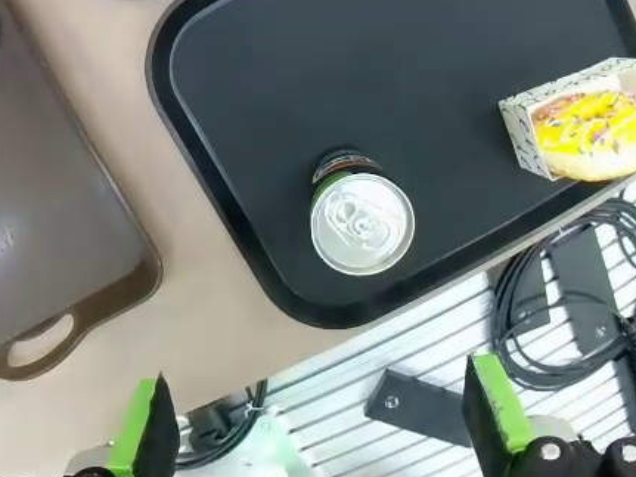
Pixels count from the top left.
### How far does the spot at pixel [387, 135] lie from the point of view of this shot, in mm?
366 millimetres from the camera.

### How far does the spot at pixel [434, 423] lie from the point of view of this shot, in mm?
Approximately 603 millimetres.

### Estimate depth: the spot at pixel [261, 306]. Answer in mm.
It's 402 millimetres away.

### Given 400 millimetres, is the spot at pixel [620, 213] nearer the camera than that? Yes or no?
No.

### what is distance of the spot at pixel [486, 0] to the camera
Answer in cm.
It's about 33.8 centimetres away.

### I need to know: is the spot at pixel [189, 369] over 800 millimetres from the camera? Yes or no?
No.

